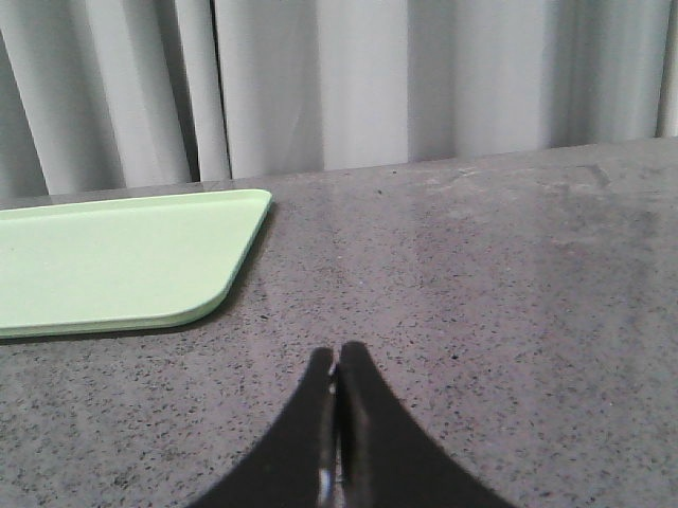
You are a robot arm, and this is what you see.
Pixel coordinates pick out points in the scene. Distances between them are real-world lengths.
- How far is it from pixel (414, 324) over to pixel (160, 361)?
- The direct distance between pixel (414, 324) and pixel (160, 361) works out to 14.9 cm.
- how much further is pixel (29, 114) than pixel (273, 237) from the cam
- Behind pixel (273, 237), at a greater camera distance, sits pixel (29, 114), by 20.2 cm.
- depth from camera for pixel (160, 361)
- From where the picture was taken, pixel (160, 361) is about 30.1 cm away.
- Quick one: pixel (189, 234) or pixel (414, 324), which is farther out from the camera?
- Seen from the camera, of pixel (414, 324) and pixel (189, 234) the further one is pixel (189, 234).
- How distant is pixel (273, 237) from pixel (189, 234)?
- The distance separating pixel (189, 234) and pixel (273, 237) is roughly 8.5 cm.
